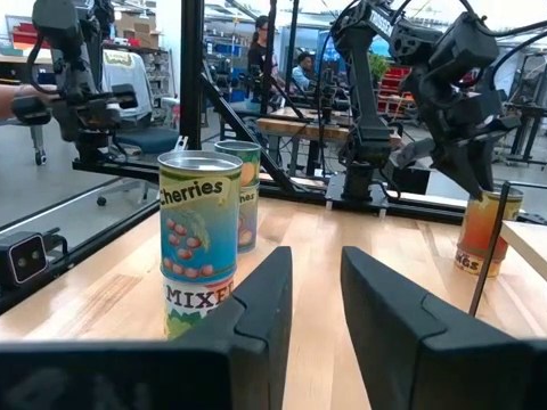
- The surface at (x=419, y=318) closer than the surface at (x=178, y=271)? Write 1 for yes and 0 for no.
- 1
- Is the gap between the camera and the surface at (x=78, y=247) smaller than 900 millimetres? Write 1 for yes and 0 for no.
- 1
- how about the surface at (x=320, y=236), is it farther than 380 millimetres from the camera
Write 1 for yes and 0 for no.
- 1
